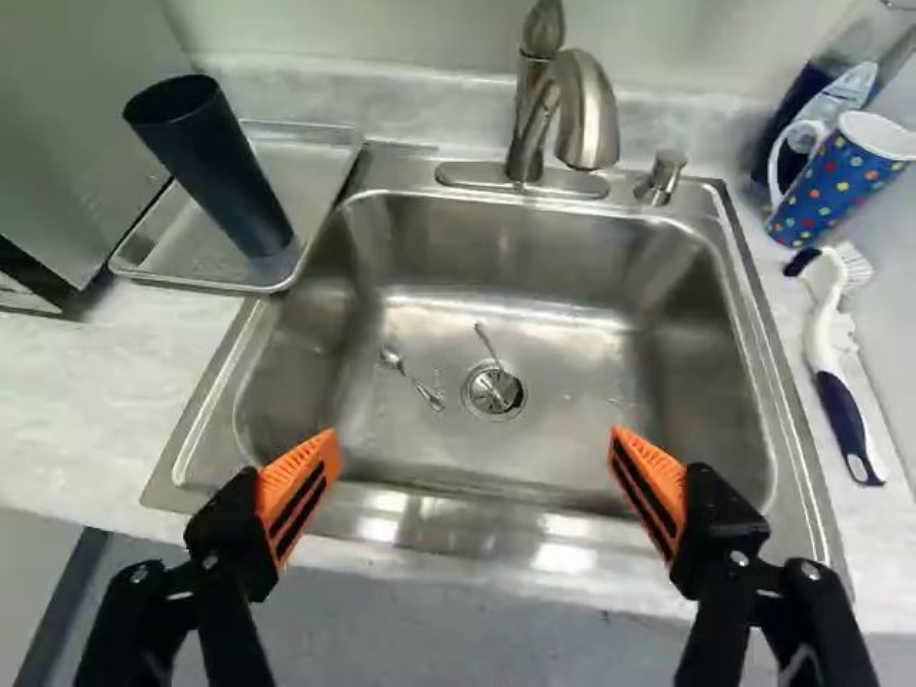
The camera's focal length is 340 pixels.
Prompt: Sorting the image centre and the dark cup at pixel [234, 182] by x descending, which comes first, the centre or the object?
Response: the centre

Prompt: Which way would a fan aimed from the drain at pixel [491, 392] at the dark cup at pixel [234, 182] push the air, left or right as seen by the camera?
Response: left

Prompt: Which way should a virtual pan shift the view, left or right, so that the metal tray at pixel [176, 246] drifts toward the edge?
Response: right

